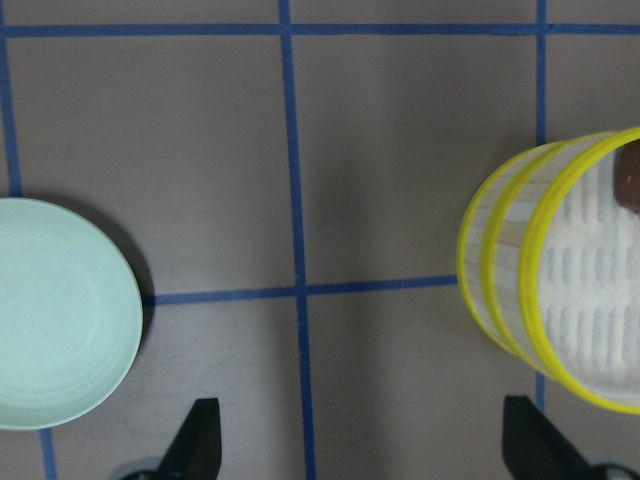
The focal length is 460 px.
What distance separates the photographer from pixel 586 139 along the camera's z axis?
0.364 metres

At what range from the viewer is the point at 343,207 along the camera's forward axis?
0.437m

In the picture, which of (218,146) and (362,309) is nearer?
(218,146)

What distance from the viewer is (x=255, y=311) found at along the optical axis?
0.436 metres

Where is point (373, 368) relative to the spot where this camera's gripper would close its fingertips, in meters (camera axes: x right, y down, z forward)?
(0.036, 0.069, 0.295)

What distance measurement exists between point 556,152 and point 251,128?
26.0 centimetres

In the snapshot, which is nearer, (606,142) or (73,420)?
(606,142)

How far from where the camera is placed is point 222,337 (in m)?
0.435

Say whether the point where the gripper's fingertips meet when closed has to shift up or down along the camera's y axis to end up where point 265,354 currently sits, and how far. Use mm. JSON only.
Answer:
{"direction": "down", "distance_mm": 52}

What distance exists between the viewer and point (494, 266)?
379 mm

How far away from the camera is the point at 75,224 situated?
0.394 m

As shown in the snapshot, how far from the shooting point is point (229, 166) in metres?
0.421

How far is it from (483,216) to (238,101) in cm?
24.3

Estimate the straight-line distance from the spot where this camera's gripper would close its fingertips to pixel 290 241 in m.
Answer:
0.282

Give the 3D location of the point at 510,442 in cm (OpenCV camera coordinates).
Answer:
(5.7, 6.2, 14.1)

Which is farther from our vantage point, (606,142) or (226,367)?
(226,367)

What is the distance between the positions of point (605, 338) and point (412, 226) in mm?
188

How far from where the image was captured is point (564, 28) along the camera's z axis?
1.460 ft

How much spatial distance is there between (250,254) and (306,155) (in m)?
0.106

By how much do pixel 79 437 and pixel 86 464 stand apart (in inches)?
1.08

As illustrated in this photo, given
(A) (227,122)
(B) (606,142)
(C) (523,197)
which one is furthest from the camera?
(A) (227,122)

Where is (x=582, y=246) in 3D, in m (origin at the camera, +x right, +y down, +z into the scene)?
(0.211, 0.006, 0.377)

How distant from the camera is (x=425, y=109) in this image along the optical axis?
437mm

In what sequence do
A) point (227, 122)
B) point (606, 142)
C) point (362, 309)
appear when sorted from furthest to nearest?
point (362, 309), point (227, 122), point (606, 142)

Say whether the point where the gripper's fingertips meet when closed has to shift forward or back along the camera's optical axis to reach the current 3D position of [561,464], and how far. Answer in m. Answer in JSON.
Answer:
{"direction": "back", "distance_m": 0.049}

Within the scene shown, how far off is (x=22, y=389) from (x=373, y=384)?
0.323 metres

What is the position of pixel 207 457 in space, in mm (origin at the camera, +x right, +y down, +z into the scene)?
(-33, 62, 132)
